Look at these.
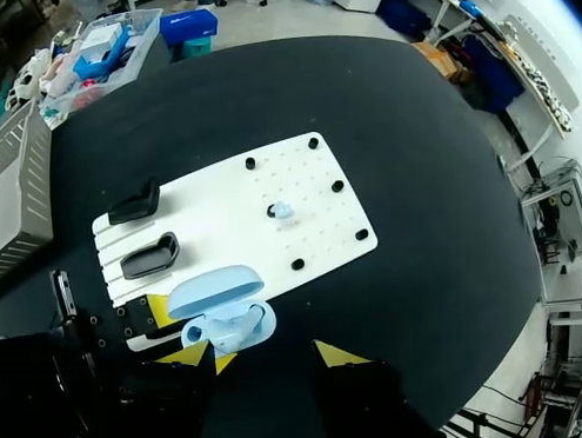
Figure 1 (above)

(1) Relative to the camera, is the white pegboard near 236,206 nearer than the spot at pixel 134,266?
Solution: no
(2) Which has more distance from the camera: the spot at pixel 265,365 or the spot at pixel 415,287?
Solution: the spot at pixel 415,287
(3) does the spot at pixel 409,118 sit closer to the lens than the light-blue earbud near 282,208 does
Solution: no
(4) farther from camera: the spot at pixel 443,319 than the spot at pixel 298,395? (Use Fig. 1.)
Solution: yes
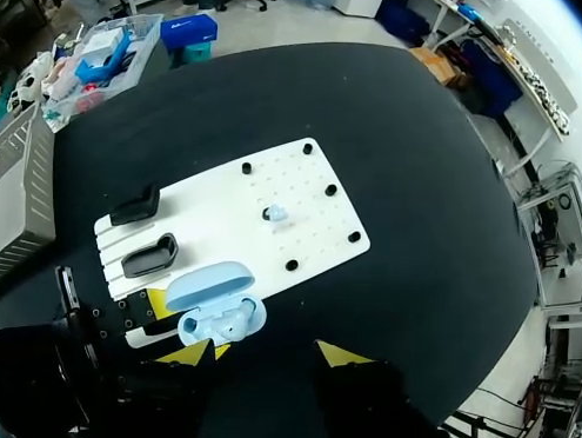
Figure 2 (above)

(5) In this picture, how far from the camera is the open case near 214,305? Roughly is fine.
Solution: about 5in
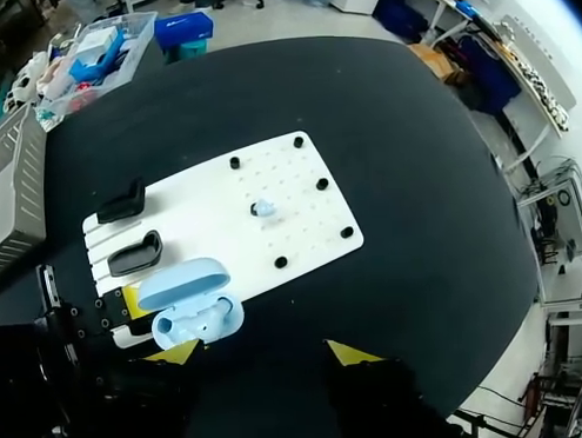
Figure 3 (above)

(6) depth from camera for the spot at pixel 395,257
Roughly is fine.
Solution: about 11in
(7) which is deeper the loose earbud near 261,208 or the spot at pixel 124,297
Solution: the loose earbud near 261,208
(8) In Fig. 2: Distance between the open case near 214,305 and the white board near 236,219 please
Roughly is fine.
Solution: about 6in
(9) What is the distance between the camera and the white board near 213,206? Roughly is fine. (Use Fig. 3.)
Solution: about 10in
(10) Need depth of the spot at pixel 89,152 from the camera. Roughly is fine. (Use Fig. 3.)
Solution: about 10in
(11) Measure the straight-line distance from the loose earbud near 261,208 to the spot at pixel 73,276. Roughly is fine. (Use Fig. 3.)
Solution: about 10in
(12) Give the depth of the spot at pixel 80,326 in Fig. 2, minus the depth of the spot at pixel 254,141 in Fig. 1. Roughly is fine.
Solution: -8in
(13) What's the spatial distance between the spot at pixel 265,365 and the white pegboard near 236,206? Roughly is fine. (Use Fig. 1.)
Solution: about 7in
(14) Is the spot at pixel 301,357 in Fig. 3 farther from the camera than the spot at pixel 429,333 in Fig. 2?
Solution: no
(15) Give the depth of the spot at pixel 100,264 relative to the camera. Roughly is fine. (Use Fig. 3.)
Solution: about 8in
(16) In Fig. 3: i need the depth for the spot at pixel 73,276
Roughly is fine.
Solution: about 8in
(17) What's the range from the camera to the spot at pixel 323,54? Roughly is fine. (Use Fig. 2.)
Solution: about 16in
